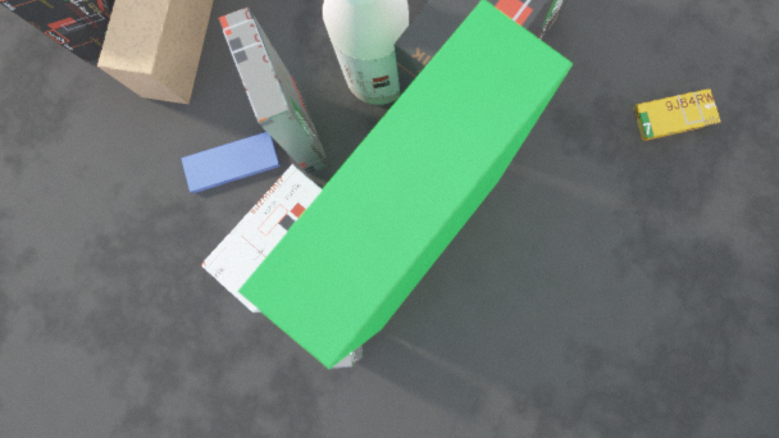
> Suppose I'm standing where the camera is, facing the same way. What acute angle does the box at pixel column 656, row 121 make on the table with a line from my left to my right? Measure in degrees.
12 deg
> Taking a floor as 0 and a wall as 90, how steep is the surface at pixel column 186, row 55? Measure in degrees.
90 deg
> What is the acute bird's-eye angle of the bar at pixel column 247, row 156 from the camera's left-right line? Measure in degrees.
17 deg
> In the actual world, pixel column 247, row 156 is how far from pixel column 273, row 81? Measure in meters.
0.146 m
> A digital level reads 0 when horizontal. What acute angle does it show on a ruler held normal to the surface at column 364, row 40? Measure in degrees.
27 deg
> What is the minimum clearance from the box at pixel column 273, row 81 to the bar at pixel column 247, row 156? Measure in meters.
0.016 m
